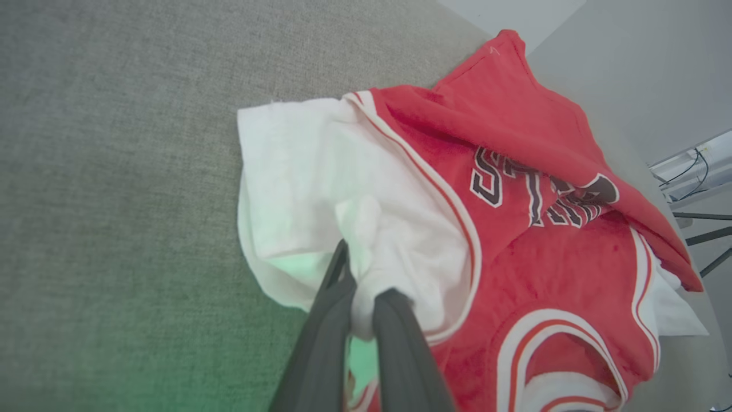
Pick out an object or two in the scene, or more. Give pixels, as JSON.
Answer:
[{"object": "sleeve cloth", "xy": [366, 229]}]

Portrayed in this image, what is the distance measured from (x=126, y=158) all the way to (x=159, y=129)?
0.016 m

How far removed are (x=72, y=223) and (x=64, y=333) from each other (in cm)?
3.2

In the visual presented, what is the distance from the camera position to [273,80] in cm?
13.1

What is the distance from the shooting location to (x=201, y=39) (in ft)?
0.409

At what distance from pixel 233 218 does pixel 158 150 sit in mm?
37

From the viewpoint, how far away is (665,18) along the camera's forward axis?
2.005 feet

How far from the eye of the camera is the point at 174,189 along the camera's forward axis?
0.097 meters

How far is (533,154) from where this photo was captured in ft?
0.547

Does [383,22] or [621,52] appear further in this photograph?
[621,52]

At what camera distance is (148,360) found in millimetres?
80

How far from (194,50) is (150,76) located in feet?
0.077

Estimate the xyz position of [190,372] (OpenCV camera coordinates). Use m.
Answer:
(-0.054, 0.054, 0.083)

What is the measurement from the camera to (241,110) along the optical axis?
11.6 cm

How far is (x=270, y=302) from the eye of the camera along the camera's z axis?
0.098 m

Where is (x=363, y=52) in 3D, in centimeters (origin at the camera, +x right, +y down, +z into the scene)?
(-0.2, -8.6, 16.5)

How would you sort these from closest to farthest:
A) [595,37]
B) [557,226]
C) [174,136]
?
[174,136], [557,226], [595,37]
